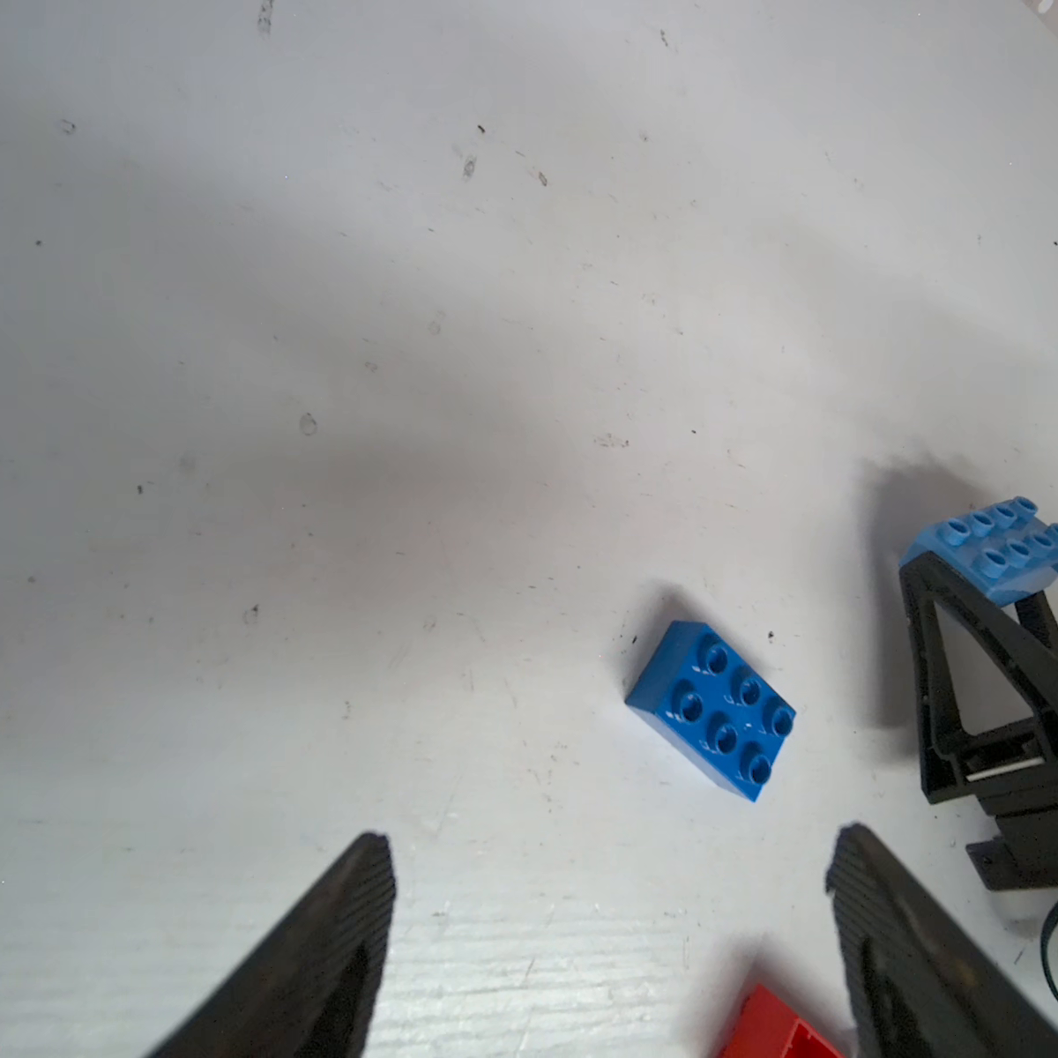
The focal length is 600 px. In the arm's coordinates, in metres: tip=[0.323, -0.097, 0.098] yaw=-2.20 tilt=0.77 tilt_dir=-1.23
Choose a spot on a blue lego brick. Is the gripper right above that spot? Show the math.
Blue lego brick: pixel (712, 707)
Where the gripper would land: (466, 749)
Offset right in the image: about 0.071 m
Offset up in the image: about 0.007 m
Image right, in the arm's axes = (cos(yaw), sin(yaw)) = (cos(-2.20), sin(-2.20)) = (-0.589, -0.808)
Image up, in the arm's axes = (-sin(yaw), cos(yaw)) = (0.808, -0.589)
Move = offset right * image right + offset up * image up = 0.071 * (-0.589, -0.808) + 0.007 * (0.808, -0.589) = (-0.036, -0.061) m
Goal = tip + move = (0.323, -0.097) + (-0.036, -0.061) = (0.287, -0.158) m
Length of the move = sqrt((-0.036)^2 + (-0.061)^2) = 0.071 m
Lined up (within 0.02 m)? 0.071 >= 0.02, so no
